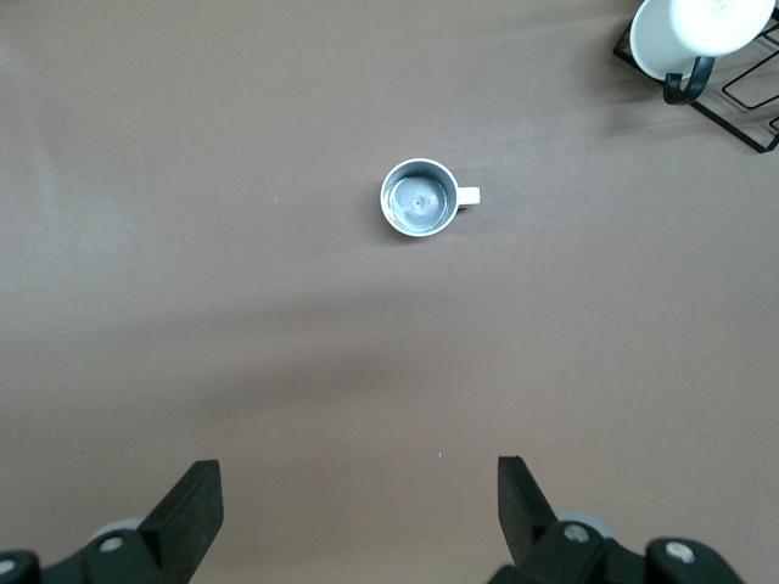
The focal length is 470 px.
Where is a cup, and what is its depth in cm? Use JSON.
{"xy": [422, 197], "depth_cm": 58.3}
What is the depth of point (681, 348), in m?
0.600
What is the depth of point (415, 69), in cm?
56.7
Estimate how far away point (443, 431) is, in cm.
62.8
